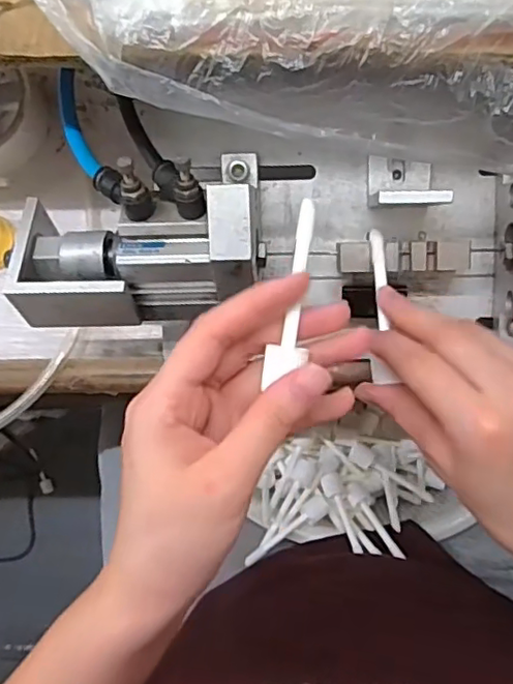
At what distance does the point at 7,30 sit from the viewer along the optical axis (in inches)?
10.69

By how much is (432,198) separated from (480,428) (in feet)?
0.38

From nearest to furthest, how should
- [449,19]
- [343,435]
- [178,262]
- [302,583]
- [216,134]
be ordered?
[449,19] → [178,262] → [216,134] → [302,583] → [343,435]

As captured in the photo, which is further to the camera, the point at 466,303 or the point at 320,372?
the point at 466,303

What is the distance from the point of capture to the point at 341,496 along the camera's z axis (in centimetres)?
54.3

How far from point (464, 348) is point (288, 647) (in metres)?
0.27

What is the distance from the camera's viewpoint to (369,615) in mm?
431

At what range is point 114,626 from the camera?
24.5 centimetres

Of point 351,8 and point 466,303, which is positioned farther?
point 466,303

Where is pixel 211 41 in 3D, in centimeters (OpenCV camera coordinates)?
(-1.8, -12.2, 24.5)

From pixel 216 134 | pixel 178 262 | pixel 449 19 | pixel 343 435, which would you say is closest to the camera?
pixel 449 19

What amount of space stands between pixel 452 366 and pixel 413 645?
0.24 metres

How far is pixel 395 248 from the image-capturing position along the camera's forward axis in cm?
32.2

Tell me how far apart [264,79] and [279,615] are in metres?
0.36

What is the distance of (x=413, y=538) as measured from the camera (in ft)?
1.69

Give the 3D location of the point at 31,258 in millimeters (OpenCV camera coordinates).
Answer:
(-117, -44, 328)

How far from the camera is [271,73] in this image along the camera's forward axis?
0.25 meters

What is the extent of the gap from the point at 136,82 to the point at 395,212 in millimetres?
167

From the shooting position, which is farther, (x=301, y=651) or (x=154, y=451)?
(x=301, y=651)

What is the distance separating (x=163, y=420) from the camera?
24.1 cm

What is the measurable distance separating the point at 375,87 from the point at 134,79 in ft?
0.32

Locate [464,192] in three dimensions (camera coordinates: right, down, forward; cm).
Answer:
(12.0, -8.6, 34.4)

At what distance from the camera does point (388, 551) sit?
0.51 metres
